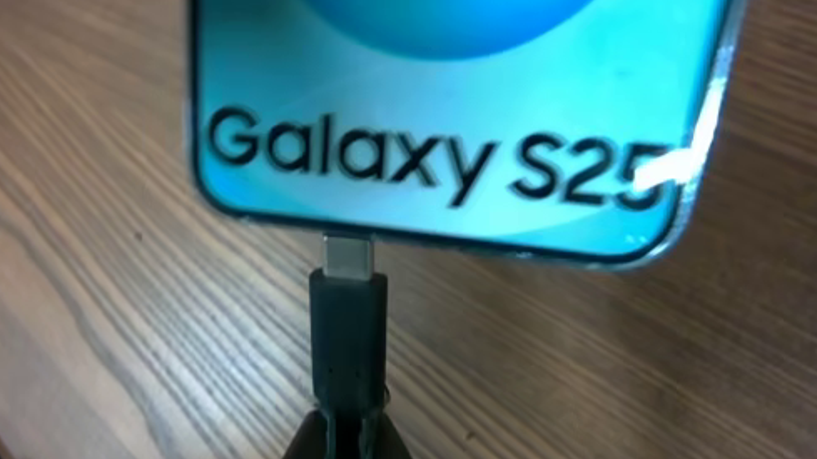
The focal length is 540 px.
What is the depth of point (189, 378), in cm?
27.2
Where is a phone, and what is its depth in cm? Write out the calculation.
Pixel: (458, 87)
Opposite edges: (191, 101), (720, 101)
Apparent span = 720 − 191 = 529 px
Real span ≈ 6.9 cm
Depth = focal length × real span / apparent span = 540 × 6.9 / 529 = 7.0 cm
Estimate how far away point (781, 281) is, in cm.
16.5
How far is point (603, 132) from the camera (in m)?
0.068
